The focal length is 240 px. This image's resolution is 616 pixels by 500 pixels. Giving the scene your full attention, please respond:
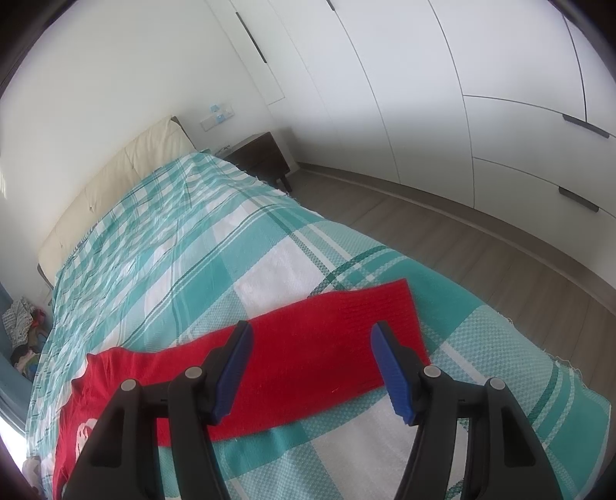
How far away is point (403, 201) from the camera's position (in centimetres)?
102.1

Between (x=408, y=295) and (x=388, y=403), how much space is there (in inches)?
2.78

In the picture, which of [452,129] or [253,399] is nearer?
[253,399]

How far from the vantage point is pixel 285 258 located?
8.80 inches

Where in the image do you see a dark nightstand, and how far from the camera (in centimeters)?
[262, 158], 138.9 centimeters

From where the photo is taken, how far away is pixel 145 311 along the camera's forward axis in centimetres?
30.8

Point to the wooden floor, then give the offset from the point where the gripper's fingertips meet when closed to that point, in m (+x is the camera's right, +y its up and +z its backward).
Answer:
[443,239], offset (0.485, 0.134, -0.651)

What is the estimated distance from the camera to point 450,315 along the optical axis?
13.3 centimetres

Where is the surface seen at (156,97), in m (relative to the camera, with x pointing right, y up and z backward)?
(-1.105, 1.189, -1.085)

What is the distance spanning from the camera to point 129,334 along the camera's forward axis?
29.4 cm

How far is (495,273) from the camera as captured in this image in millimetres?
593

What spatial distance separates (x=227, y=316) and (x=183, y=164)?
129.9 cm

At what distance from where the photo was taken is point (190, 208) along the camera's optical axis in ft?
1.997

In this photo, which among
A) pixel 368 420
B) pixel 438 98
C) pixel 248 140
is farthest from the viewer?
pixel 248 140

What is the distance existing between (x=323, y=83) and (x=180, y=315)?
1.157 metres

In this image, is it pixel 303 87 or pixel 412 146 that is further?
pixel 303 87

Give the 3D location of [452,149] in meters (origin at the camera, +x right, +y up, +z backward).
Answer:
(0.475, 0.393, -0.626)

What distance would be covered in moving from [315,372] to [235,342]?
71 mm

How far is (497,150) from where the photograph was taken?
1.554 feet
